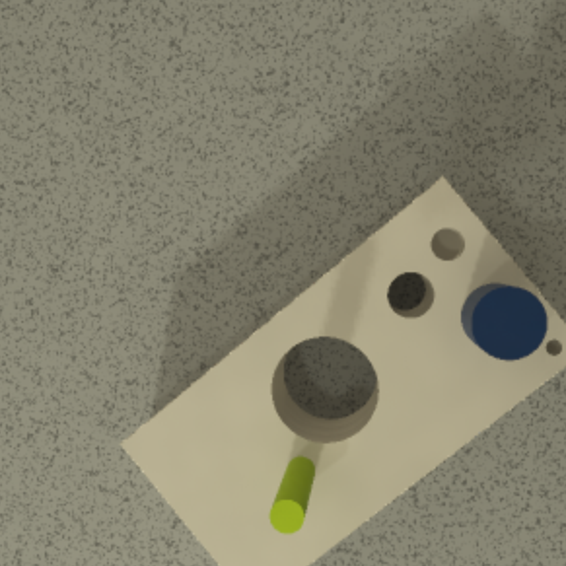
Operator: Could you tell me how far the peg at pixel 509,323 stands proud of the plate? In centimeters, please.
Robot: approximately 4 centimeters
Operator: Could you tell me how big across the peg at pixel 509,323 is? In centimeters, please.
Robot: approximately 3 centimeters
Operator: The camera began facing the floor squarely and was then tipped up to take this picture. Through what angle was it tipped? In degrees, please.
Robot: approximately 6 deg
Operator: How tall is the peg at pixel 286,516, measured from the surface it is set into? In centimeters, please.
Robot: approximately 7 centimeters
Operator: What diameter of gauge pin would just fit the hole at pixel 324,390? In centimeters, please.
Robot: approximately 5 centimeters
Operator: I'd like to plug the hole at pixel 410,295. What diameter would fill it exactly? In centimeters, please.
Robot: approximately 2 centimeters
